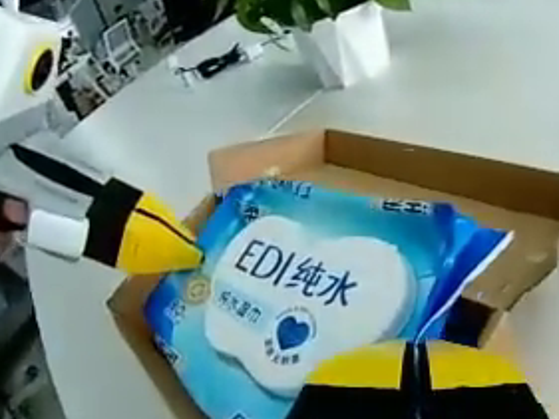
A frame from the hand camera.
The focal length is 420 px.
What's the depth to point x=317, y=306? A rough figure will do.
Around 160 millimetres.
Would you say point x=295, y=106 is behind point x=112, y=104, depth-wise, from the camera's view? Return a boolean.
False
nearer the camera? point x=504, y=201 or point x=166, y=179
Point x=504, y=201.
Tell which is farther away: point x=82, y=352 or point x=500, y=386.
Point x=82, y=352.
